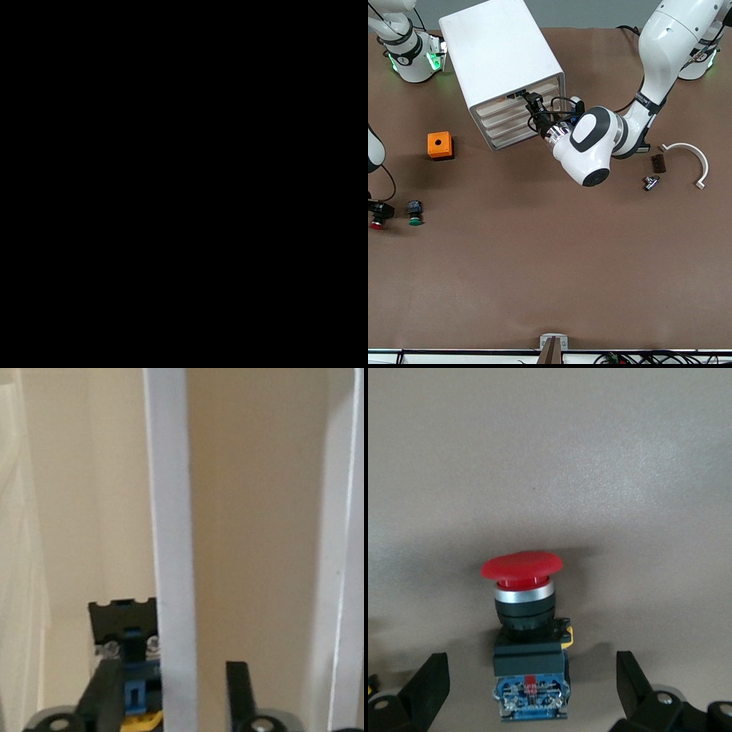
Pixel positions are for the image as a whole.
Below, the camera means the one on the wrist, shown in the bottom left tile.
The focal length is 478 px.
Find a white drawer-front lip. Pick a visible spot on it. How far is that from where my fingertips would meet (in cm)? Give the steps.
Where the fingertips would meet: pixel (170, 704), depth ≈ 16.4 cm
White drawer-front lip: pixel (170, 533), depth ≈ 14.4 cm
Ahead = object depth - fingertip depth = 14.4 - 16.4 = -2.0 cm
Right of the fingertips ≈ 0.1 cm
Down from the fingertips ≈ -6.0 cm
Distance = sqrt(ahead^2 + right^2 + down^2) = sqrt((-2.0)^2 + 0.1^2 + (-6.0)^2) = 6.3 cm
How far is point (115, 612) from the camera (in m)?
0.19
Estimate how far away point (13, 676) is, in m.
0.26
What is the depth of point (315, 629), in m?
0.20
